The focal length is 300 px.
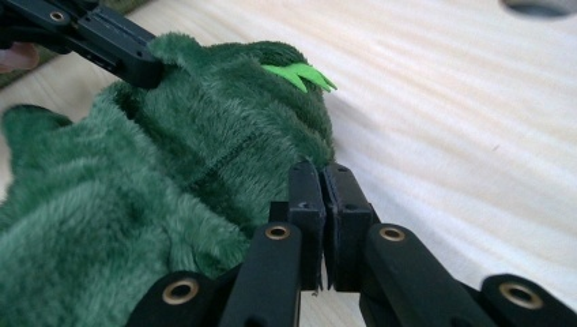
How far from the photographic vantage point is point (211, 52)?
0.463 feet

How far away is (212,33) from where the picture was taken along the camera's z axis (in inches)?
9.98

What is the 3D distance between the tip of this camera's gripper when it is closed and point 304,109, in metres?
0.038

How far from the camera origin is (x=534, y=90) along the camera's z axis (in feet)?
0.529

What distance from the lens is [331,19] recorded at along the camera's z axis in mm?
232

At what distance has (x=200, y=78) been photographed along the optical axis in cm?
13.3

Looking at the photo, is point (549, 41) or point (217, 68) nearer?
point (217, 68)

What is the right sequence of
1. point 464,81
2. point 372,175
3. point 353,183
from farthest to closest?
point 464,81 → point 372,175 → point 353,183

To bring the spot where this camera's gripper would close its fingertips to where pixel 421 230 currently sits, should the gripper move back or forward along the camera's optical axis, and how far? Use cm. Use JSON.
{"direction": "forward", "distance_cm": 2.2}

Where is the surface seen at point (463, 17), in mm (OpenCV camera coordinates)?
(122, -101, 204)

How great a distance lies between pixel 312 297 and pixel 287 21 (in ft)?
0.685

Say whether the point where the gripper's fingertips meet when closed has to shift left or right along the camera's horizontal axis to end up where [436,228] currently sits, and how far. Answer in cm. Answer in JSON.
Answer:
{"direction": "right", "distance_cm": 5.8}

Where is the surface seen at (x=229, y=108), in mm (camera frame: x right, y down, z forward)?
(-25, -23, 124)

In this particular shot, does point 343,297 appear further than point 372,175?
No

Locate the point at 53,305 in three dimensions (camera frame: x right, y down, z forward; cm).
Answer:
(-9.2, 5.6, 11.6)

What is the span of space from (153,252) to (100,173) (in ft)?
0.132

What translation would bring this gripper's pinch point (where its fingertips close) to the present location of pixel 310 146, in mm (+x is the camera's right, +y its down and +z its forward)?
(0, -13, 3)

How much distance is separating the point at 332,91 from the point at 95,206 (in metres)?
0.143

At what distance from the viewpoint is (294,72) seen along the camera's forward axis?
0.146m

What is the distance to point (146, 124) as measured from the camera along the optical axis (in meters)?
0.157

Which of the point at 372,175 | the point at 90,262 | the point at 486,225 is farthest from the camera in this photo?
the point at 372,175

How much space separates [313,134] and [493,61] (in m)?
0.134

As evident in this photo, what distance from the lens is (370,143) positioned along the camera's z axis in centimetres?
16.4

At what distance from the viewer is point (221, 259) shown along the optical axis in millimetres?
98

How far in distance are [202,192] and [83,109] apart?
17.1cm

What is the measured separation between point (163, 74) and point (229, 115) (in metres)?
0.061

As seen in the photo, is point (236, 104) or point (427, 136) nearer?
point (236, 104)
